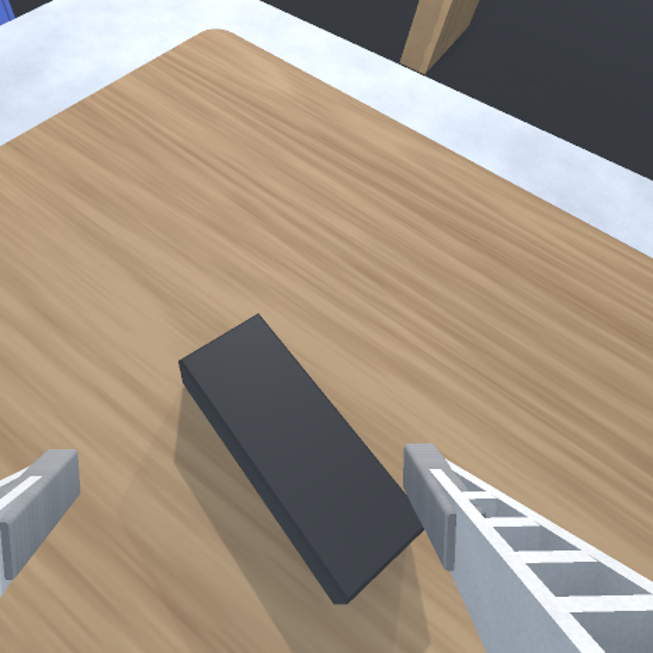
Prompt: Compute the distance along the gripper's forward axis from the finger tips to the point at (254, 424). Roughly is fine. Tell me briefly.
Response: 1 in or so.

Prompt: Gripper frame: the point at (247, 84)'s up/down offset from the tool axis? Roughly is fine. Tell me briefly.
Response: Looks like 6 in up.

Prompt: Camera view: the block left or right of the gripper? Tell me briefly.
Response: Looks like right.

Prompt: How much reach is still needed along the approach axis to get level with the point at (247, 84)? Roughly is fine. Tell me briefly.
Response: Close to 7 in.

